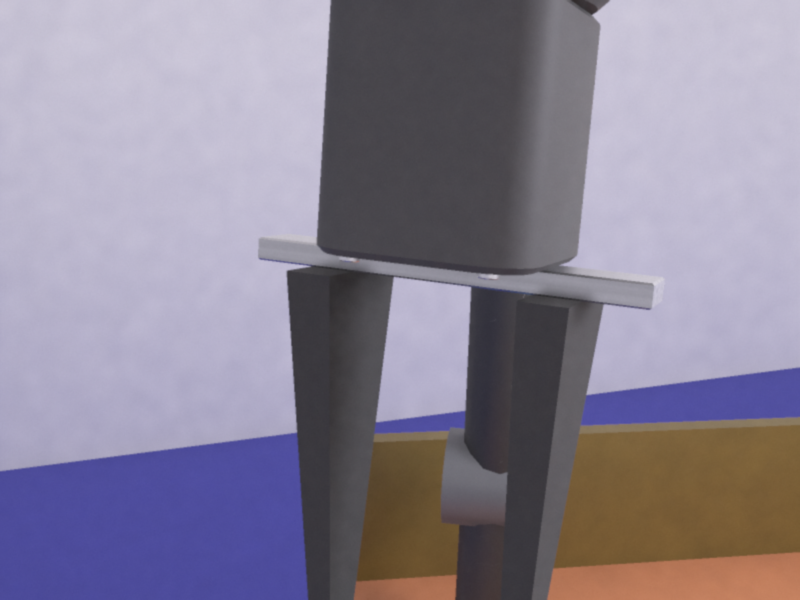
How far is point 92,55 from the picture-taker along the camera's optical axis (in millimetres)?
2743

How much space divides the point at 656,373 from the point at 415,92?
3.812 meters

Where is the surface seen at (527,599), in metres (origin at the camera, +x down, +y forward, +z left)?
(0.071, 0.229, -0.030)

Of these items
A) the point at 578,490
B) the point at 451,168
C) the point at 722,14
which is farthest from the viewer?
the point at 722,14

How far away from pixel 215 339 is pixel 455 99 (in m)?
2.971

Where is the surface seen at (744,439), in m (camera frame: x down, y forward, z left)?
(0.145, 1.004, -0.359)

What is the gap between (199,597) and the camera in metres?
2.328

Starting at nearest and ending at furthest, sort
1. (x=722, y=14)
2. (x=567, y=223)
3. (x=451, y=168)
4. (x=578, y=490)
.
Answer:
(x=451, y=168)
(x=567, y=223)
(x=578, y=490)
(x=722, y=14)

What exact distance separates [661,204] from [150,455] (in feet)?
6.778

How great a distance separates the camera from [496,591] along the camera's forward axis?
794 mm

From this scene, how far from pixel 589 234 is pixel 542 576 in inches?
134.18

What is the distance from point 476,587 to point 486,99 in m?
0.662

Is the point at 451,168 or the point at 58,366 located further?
the point at 58,366

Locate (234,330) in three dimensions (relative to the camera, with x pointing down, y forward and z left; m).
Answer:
(0.099, 3.122, 0.536)

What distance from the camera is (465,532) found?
79.6cm

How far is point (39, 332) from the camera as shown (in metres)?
2.885

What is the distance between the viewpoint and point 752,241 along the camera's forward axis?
12.726 ft

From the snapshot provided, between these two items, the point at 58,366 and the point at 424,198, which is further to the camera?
the point at 58,366

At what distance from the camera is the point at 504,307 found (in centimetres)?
71.2

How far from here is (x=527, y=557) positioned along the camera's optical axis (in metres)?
0.226

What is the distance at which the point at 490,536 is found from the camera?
0.782 meters

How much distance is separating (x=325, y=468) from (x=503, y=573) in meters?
0.051

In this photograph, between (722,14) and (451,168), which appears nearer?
(451,168)
